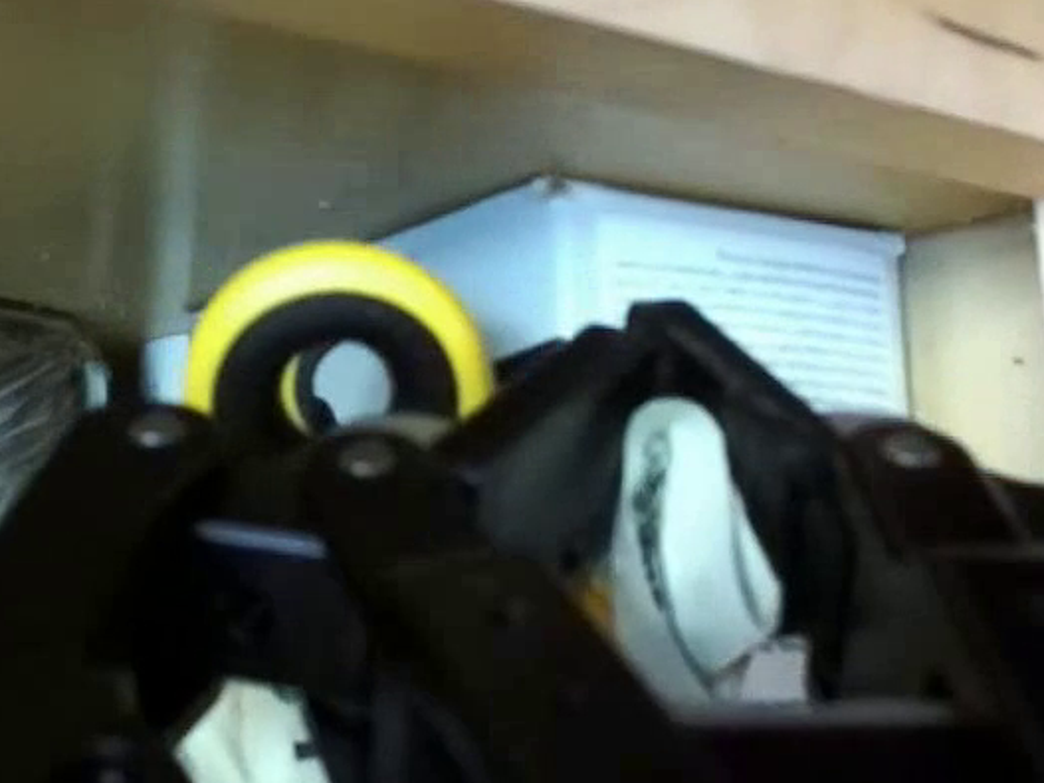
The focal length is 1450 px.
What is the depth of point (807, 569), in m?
0.14
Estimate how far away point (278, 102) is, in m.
0.17
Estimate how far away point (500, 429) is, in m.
0.13
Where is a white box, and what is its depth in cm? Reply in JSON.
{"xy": [565, 248], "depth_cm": 20.8}
